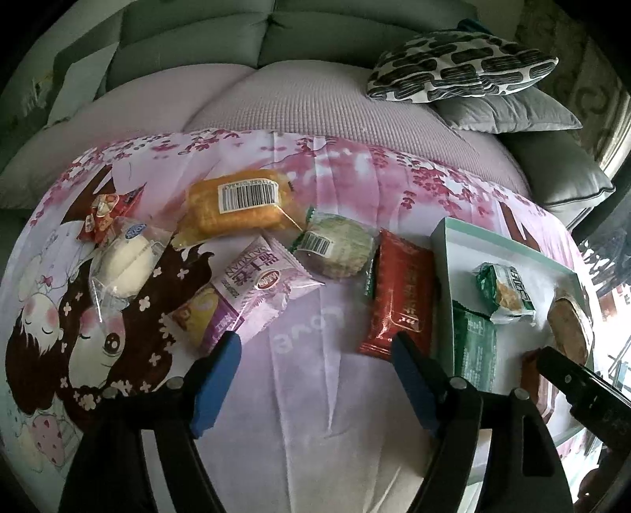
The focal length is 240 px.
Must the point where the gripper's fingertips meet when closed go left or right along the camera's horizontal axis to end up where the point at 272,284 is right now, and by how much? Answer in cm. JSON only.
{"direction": "left", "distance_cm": 2.5}

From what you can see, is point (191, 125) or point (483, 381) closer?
point (483, 381)

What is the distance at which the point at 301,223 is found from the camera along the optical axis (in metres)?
0.196

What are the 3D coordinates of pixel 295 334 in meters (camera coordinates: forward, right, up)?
(0.168, -0.014, -0.045)

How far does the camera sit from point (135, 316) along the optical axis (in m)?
0.159

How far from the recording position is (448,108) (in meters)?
0.353

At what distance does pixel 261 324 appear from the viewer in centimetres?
15.5

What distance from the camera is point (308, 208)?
22.5cm

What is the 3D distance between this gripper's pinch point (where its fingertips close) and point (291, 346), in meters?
0.041

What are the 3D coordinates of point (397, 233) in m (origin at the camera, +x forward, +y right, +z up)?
(0.224, 0.081, 0.037)

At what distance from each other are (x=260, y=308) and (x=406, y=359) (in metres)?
0.094

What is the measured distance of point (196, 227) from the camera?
0.178 meters

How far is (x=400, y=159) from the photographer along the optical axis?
0.939ft

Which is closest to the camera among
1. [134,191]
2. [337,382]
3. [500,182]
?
[337,382]

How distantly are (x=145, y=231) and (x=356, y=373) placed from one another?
0.604 feet

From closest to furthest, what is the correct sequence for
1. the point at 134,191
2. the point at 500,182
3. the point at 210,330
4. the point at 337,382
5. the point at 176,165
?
the point at 210,330, the point at 337,382, the point at 134,191, the point at 176,165, the point at 500,182

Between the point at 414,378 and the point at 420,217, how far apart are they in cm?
19.8

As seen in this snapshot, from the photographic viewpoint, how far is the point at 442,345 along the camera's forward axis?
6.32 inches

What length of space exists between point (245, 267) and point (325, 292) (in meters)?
0.065

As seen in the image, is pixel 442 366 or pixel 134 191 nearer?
pixel 442 366

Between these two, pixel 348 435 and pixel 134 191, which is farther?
pixel 134 191

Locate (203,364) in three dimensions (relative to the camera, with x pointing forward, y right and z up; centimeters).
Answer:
(8.4, -4.4, -3.6)

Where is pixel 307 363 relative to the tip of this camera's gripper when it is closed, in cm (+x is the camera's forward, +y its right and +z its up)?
(2.9, -0.5, -2.9)

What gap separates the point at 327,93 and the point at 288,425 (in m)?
0.495

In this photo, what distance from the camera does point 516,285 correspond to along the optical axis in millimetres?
173

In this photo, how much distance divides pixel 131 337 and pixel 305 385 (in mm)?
144

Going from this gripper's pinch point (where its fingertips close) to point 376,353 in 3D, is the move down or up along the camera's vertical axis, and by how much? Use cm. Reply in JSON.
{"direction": "down", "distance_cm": 2.3}
